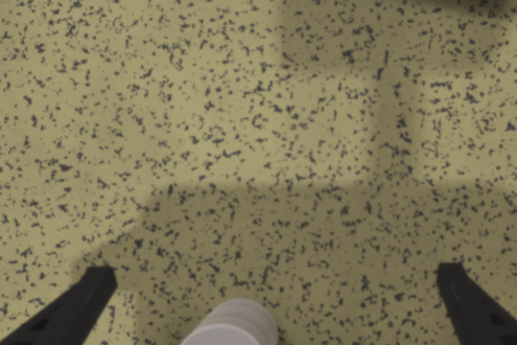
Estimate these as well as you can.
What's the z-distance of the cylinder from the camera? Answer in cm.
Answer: It's about 12.5 cm away.
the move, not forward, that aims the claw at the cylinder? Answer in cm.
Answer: Approximately 1.4 cm left and 1.6 cm down.
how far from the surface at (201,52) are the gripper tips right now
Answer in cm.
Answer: Something like 9.3 cm.
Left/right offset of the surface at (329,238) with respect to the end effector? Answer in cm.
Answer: Around 1.6 cm right.
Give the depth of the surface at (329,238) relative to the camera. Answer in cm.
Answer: I'd estimate 16.6 cm.
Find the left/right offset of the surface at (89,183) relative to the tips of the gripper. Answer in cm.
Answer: Just about 7.3 cm left.
